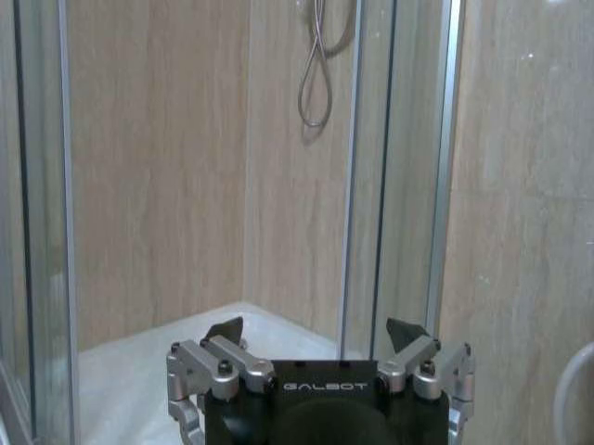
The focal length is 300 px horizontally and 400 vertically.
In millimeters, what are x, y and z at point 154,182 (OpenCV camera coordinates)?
(-430, -102, 871)

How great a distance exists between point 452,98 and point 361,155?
33.1cm

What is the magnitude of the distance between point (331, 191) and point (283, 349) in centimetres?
40.6

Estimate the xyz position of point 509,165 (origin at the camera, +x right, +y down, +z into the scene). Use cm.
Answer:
(44.2, -10.1, 63.6)

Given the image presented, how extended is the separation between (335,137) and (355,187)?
1.405ft

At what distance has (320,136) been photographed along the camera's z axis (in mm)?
924

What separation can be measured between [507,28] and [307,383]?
755mm

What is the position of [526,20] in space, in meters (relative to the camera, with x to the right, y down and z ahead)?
(0.460, -0.320, 0.611)

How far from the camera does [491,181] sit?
65.5 cm

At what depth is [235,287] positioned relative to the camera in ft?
3.665

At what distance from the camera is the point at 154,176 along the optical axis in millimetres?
870

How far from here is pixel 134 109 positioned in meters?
0.814

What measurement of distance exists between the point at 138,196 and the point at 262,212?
0.394 meters

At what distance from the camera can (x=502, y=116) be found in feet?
2.099

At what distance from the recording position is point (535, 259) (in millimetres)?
617

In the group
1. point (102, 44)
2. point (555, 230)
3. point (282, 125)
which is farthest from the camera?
point (282, 125)

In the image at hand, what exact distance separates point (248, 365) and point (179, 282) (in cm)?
90.3

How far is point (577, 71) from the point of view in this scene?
57.0 centimetres

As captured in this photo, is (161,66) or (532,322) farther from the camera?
(161,66)

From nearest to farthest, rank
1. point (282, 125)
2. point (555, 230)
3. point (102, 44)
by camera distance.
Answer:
point (555, 230) < point (102, 44) < point (282, 125)

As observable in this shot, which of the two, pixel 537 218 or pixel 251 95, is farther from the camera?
pixel 251 95

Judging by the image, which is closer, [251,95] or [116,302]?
[116,302]

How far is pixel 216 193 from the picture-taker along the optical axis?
1.029 metres
